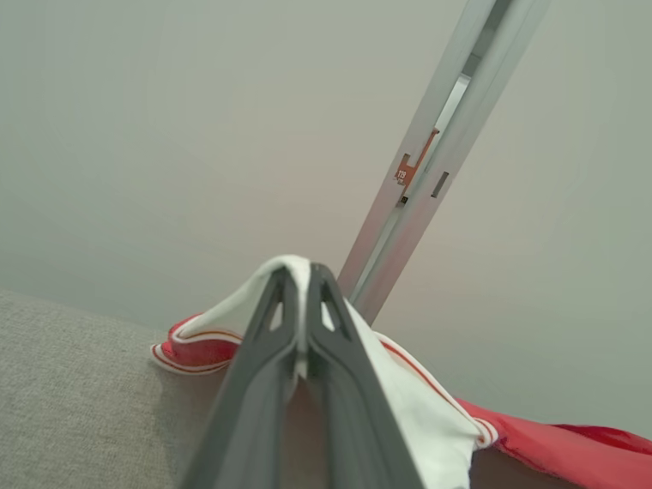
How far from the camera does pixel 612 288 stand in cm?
65.3

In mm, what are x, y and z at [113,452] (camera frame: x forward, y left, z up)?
(172, 93, -92)

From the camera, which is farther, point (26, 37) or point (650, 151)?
point (650, 151)

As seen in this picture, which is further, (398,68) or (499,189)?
(499,189)

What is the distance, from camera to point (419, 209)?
563mm

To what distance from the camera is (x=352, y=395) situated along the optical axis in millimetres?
71

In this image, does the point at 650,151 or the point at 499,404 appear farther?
the point at 499,404

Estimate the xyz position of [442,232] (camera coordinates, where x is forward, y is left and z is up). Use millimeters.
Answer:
(577, -155, 17)

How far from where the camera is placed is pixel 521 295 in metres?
0.636

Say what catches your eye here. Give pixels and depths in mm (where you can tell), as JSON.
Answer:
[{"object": "slanted metal post", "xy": [449, 130], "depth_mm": 529}, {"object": "garment", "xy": [424, 397]}]

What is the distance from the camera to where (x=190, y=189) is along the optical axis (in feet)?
1.669

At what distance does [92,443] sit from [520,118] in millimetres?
549

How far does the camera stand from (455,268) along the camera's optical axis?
602 mm

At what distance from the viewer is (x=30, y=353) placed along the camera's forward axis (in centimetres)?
20.3

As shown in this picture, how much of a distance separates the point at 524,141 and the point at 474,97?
3.45 inches

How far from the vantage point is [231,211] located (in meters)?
0.528

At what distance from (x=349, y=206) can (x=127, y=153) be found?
0.282 meters

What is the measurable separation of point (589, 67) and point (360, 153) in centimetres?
28.6
